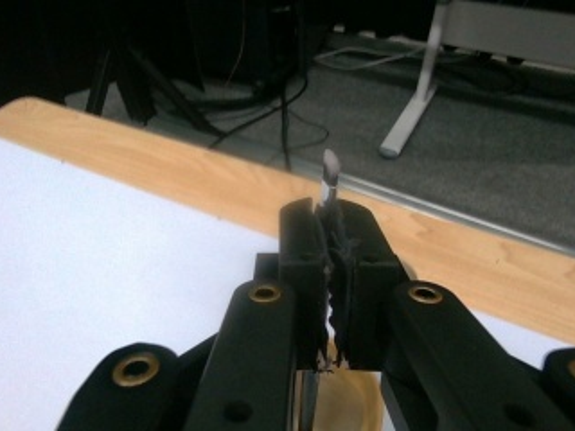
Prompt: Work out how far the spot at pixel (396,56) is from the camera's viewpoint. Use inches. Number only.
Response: 71.0

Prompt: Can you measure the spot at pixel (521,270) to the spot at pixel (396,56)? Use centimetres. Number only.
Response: 169.8

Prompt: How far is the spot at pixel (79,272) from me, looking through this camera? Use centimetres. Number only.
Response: 31.5

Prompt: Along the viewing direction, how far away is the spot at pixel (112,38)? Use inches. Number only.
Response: 51.0

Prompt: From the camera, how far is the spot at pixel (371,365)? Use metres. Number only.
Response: 0.080

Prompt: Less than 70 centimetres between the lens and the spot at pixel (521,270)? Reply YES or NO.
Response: YES

